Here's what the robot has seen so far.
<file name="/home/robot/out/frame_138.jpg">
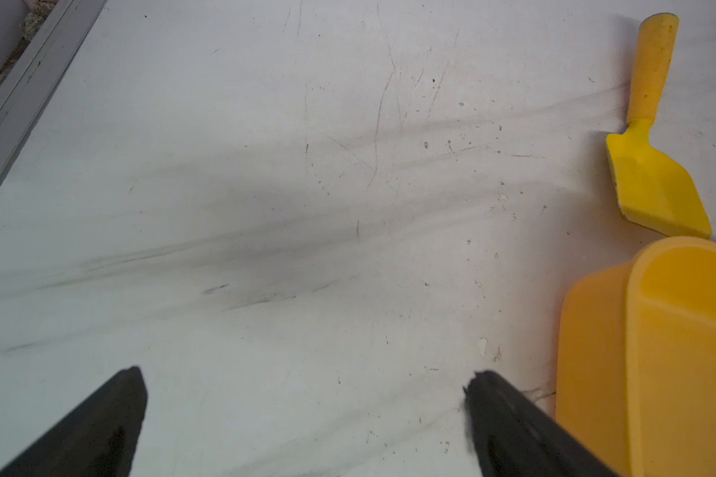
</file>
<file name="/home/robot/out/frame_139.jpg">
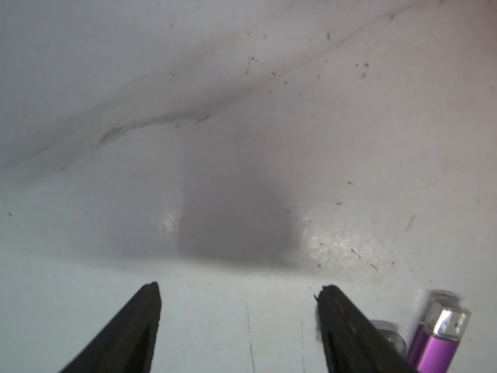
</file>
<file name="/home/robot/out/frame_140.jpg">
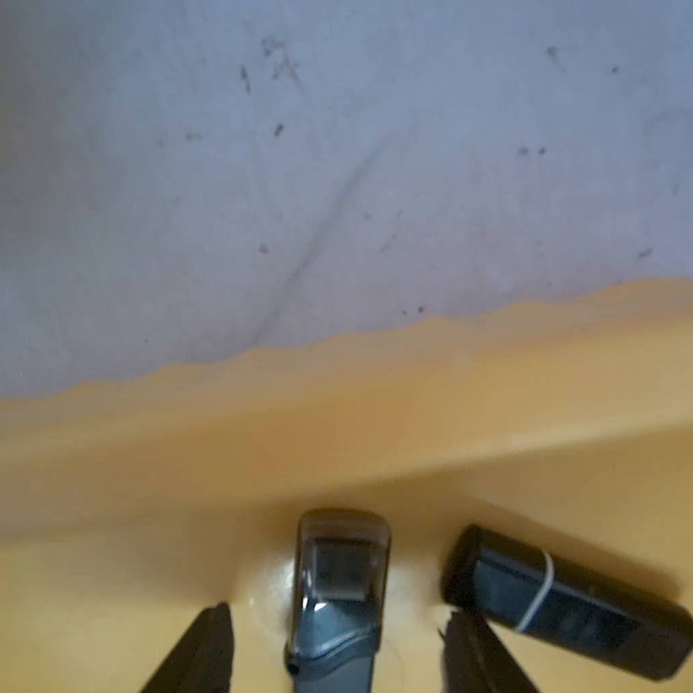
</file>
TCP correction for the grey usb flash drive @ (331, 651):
Left 0.3cm / down 0.5cm.
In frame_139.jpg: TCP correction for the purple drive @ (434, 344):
Right 9.4cm / down 3.9cm.
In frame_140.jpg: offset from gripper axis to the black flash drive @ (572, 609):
Right 4.7cm / up 0.5cm.
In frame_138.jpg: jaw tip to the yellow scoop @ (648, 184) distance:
32.6cm.
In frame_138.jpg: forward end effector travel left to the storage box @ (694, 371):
8.8cm.
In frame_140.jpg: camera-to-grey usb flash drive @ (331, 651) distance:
9.8cm.
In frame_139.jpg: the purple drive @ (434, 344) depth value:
11.7cm.
